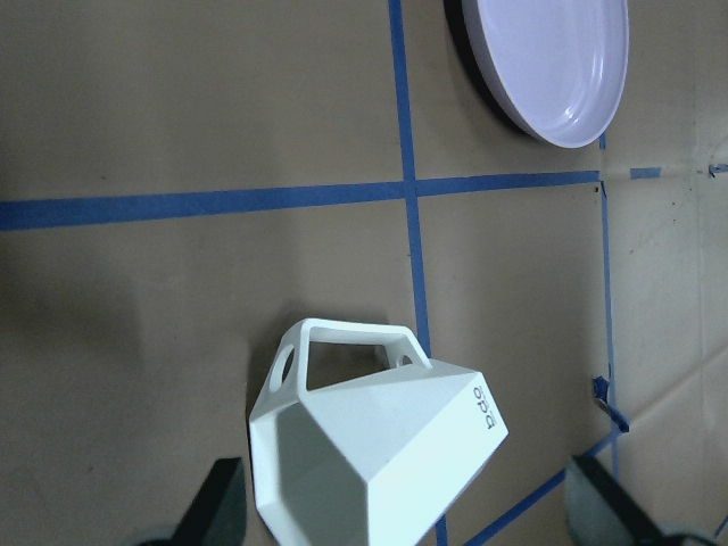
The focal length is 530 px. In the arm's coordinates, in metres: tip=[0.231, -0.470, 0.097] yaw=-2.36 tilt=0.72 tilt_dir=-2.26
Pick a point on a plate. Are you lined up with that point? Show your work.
Plate: pixel (552, 56)
Going straight down, the gripper lands at: (301, 420)
Offset right in the picture ≈ 0.250 m
Offset up in the picture ≈ 0.210 m
Picture right, in the arm's axes = (cos(yaw), sin(yaw)) = (cos(-2.36), sin(-2.36)) = (-0.710, -0.704)
Picture up, in the arm's axes = (-sin(yaw), cos(yaw)) = (0.704, -0.710)
Move = offset right · picture right + offset up · picture up = 0.250 · (-0.710, -0.704) + 0.210 · (0.704, -0.710) = (-0.030, -0.325) m
Target = tip + move = (0.231, -0.470) + (-0.030, -0.325) = (0.201, -0.795) m
Distance to move = √((-0.030)² + (-0.325)²) = 0.326 m
Lined up (within 0.02 m)? 0.326 ≥ 0.02, so no
